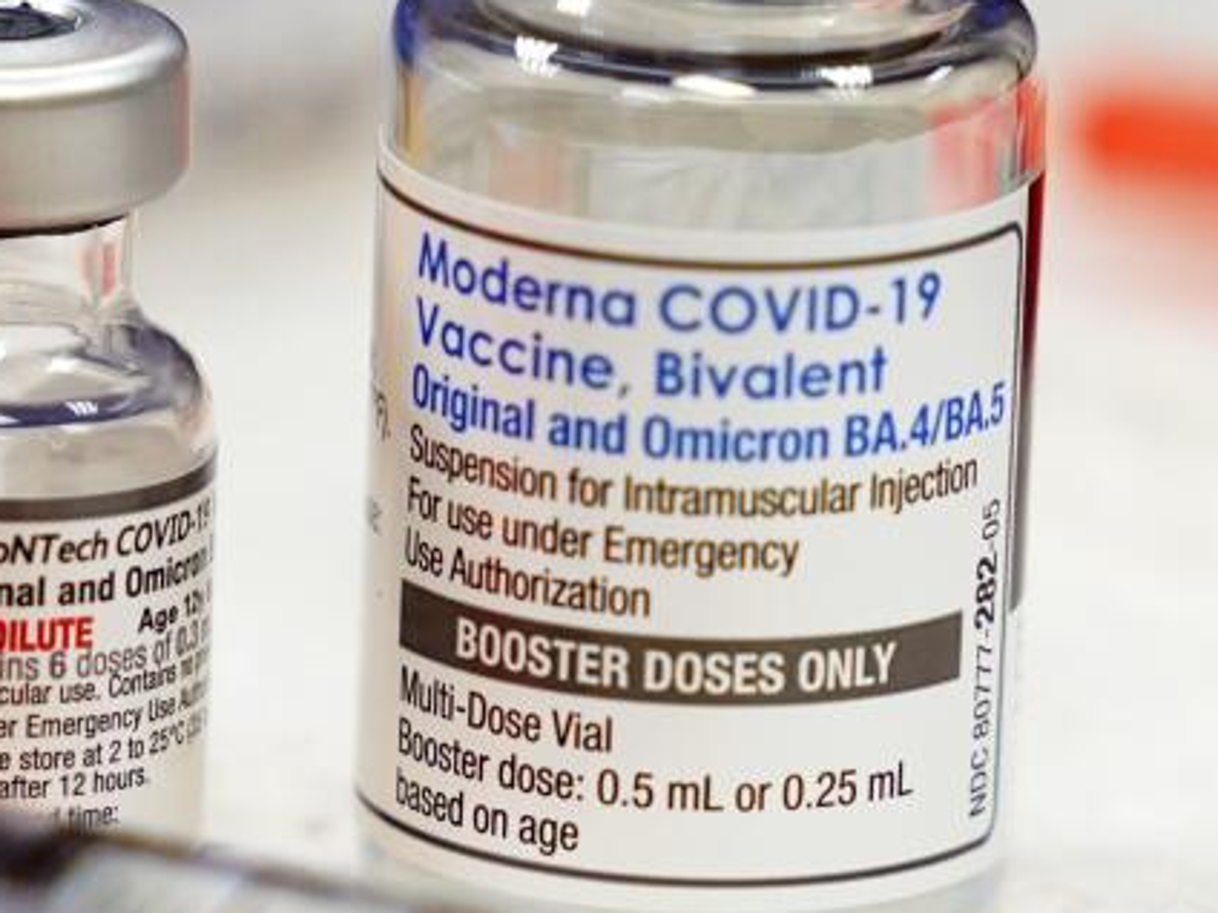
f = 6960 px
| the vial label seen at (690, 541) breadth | 2.4 cm |
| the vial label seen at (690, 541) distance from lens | 25.2 cm |
